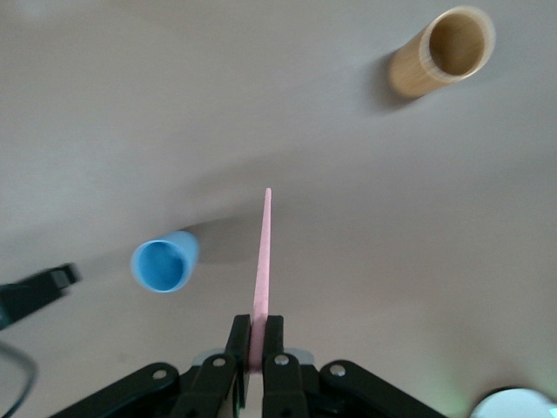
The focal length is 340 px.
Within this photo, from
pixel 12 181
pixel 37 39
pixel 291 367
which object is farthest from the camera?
pixel 12 181

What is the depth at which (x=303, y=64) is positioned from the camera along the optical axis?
518mm

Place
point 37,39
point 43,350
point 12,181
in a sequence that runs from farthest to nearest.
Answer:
1. point 43,350
2. point 12,181
3. point 37,39

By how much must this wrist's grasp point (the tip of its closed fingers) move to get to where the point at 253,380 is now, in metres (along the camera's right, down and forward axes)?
(-0.040, 0.260, 0.468)

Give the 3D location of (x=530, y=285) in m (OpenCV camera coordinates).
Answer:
(0.437, 0.131, 0.583)

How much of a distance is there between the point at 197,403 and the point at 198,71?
0.521 meters

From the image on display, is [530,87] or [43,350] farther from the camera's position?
[43,350]

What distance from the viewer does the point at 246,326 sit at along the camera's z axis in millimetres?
146

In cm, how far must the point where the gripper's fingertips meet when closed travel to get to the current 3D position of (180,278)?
38.9

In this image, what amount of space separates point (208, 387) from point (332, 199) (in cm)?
47.7

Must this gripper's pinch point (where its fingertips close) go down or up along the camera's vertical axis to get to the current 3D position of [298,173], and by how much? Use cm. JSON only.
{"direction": "up", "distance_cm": 12.0}

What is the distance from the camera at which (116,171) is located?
0.556 m

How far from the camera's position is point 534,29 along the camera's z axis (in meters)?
0.502

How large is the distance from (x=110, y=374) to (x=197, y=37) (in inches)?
24.37

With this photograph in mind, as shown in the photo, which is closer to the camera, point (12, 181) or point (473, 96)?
point (473, 96)

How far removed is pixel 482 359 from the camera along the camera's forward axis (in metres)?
0.614

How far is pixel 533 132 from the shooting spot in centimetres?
53.2

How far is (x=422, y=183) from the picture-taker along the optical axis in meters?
0.552

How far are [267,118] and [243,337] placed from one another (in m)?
0.444

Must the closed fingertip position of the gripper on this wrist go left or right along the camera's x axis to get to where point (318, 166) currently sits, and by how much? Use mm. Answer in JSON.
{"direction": "right", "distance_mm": 72}

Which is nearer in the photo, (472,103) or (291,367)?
(291,367)

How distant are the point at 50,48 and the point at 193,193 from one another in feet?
1.028

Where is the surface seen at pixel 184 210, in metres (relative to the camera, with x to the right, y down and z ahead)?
(-0.162, 0.000, 0.567)

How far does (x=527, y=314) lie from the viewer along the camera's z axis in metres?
0.595

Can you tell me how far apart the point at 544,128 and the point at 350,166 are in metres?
0.313

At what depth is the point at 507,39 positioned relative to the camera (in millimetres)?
505

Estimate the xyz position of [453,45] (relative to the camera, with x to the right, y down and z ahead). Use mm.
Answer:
(237, -225, 456)
